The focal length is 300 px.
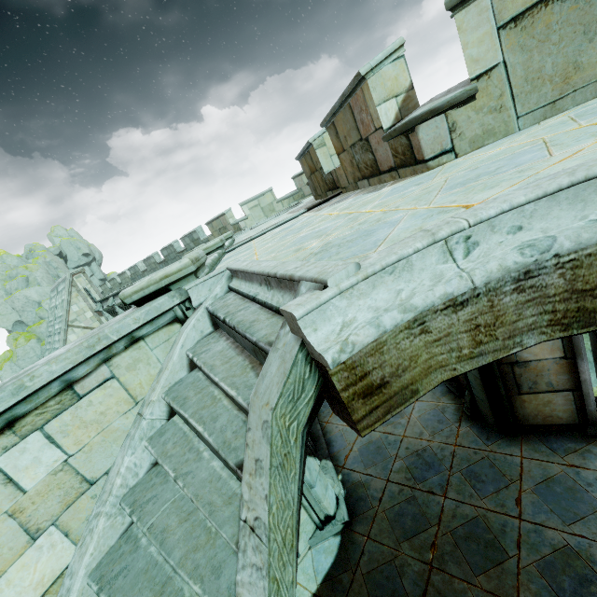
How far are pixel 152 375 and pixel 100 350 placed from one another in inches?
25.0

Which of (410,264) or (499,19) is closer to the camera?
(410,264)

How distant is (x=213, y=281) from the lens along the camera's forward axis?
3.51 meters

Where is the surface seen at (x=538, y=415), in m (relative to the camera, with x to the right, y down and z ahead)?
(3.73, 1.82, 4.64)

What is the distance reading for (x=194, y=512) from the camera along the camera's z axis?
2.30 metres

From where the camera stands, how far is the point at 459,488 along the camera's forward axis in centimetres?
459

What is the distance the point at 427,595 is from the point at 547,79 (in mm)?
5916

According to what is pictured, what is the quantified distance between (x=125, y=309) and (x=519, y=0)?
28637mm

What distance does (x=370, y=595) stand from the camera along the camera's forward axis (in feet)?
12.9

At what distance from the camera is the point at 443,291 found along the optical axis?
4.05ft

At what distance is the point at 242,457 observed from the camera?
5.83 feet

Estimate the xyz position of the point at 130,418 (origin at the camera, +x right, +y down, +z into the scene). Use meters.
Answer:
(-1.89, 1.35, 3.35)

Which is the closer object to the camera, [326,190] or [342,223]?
[342,223]

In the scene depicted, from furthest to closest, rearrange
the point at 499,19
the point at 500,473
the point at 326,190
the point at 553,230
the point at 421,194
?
the point at 326,190 > the point at 500,473 > the point at 499,19 > the point at 421,194 > the point at 553,230

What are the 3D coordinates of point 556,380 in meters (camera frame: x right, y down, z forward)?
(3.70, 1.17, 4.29)

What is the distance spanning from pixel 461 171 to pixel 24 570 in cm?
516

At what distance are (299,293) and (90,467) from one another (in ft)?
10.5

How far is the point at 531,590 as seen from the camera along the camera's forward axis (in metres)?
3.36

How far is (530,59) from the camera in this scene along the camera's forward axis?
288 centimetres

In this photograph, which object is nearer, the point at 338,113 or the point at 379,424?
the point at 379,424

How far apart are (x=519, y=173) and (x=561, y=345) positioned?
11.5ft

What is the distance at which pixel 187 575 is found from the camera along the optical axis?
1919 millimetres

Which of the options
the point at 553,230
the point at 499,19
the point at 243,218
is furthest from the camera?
the point at 243,218
